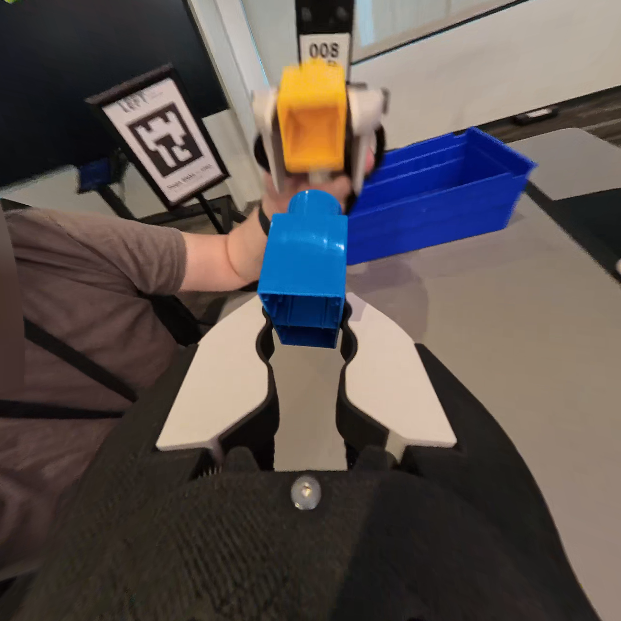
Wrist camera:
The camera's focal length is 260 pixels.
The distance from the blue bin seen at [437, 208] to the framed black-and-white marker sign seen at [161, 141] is 0.81 metres.
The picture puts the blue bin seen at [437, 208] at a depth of 0.39 metres.
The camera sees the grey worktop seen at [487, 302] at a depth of 0.35 metres.
